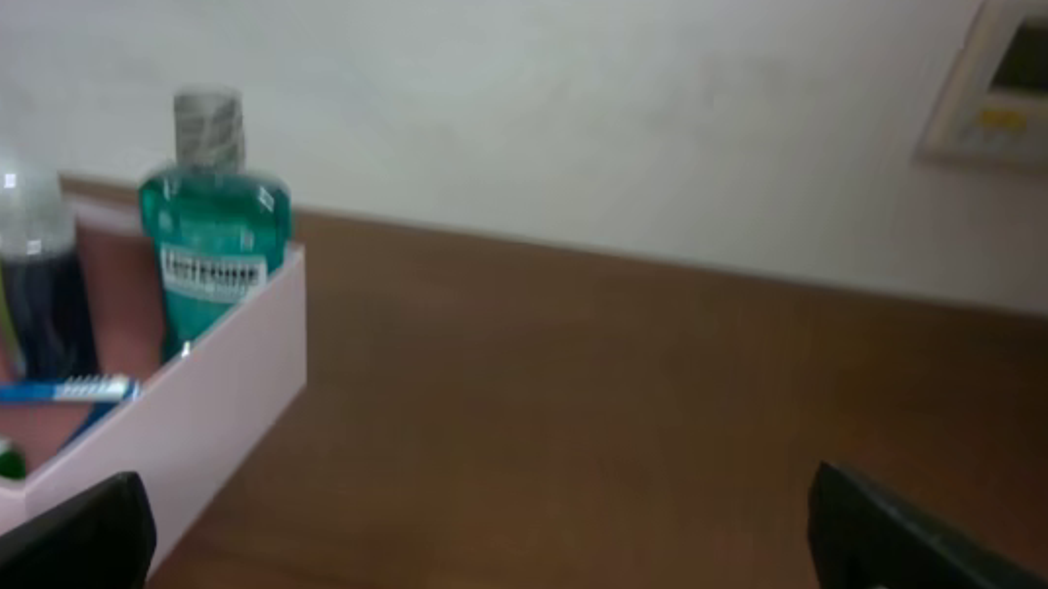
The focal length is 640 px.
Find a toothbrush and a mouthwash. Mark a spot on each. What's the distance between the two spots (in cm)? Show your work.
Toothbrush: pixel (24, 394), depth ≈ 34.3 cm
Mouthwash: pixel (214, 235), depth ≈ 32.1 cm
Difference across the image ≈ 14.2 cm
Depth difference = 34.3 - 32.1 = 2.2 cm
Distance = √(difference across the image² + depth difference²) = √(14.2² + 2.2²) = 14.4 cm
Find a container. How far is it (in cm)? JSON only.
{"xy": [210, 394], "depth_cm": 28.7}
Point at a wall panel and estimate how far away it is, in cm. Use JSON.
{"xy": [1021, 69], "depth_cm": 50.0}
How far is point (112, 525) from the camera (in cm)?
8.4
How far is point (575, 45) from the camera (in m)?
0.546
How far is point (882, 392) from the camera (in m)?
0.451
